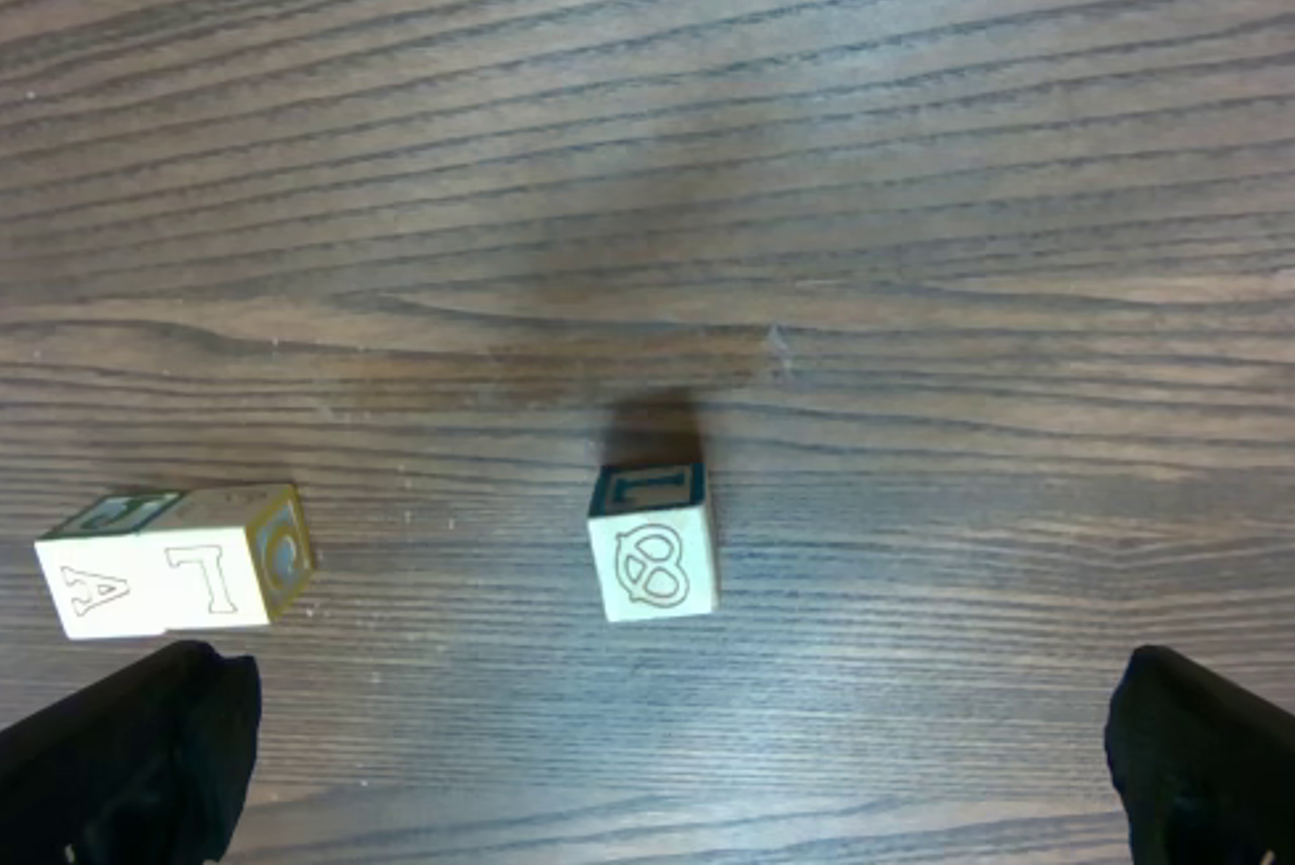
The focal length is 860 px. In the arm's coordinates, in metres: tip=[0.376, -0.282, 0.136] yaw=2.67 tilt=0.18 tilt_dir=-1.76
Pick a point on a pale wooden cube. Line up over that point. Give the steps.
Pale wooden cube: pixel (651, 506)
Spot straight below the gripper: (673, 368)
Offset right in the image ≈ -0.005 m
Offset up in the image ≈ -0.028 m
Image right, in the arm's axes = (cos(yaw), sin(yaw)) = (cos(2.67), sin(2.67)) = (-0.891, 0.454)
Image up, in the arm's axes = (-sin(yaw), cos(yaw)) = (-0.454, -0.891)
Move = offset right × image right + offset up × image up = -0.005 × (-0.891, 0.454) + (-0.028) × (-0.454, -0.891) = (0.017, 0.023) m
Target = tip + move = (0.376, -0.282) + (0.017, 0.023) = (0.393, -0.259) m
Distance to move = √(0.017² + 0.023²) = 0.029 m
Already lined up (within 0.02 m)? 0.029 ≥ 0.02, so no
